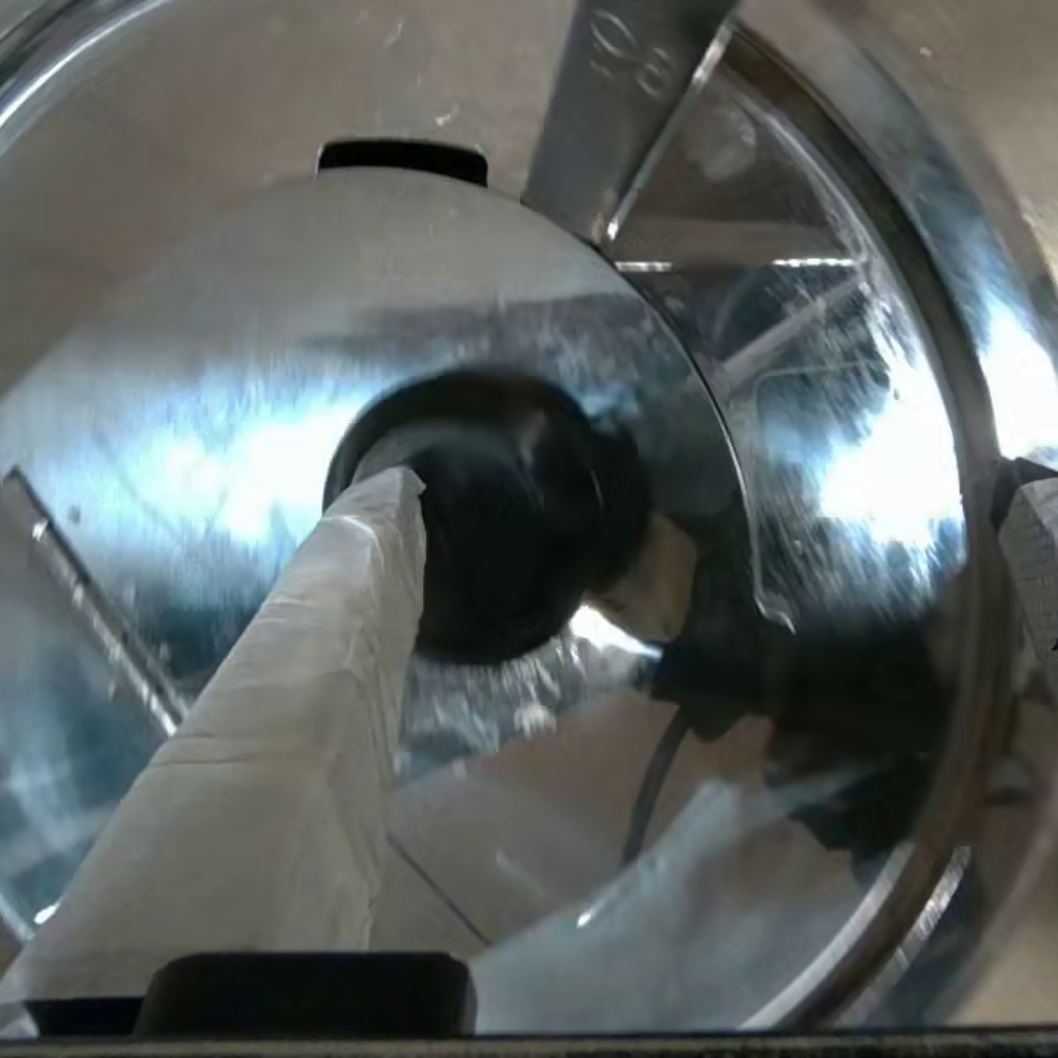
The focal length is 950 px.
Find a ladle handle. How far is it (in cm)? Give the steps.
Pixel: (623, 88)
Edges: (559, 62), (665, 122)
Apparent size = sqrt((665 - 559)^2 + (122 - 62)^2) = 122 px
Physical size: about 1.9 cm
Depth = focal length * physical size / apparent size = 950 * 1.9 / 122 = 14.8 cm
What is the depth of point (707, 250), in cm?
14.5
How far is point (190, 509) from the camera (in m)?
0.14
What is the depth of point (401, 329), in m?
0.12
